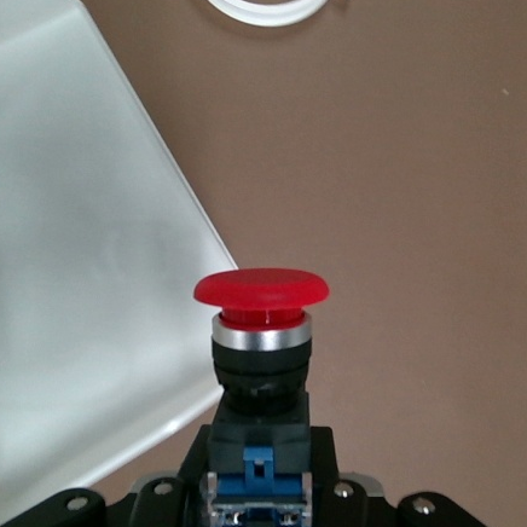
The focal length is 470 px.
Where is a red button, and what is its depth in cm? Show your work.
Pixel: (260, 299)
Edges: (196, 299), (324, 299)
Apparent size = 324 - 196 = 128 px
Physical size ≈ 3.6 cm
Depth = focal length × physical size / apparent size = 470 × 3.6 / 128 = 13.2 cm
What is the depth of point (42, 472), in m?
0.292
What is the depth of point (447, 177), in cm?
49.9
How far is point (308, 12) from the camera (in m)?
0.465
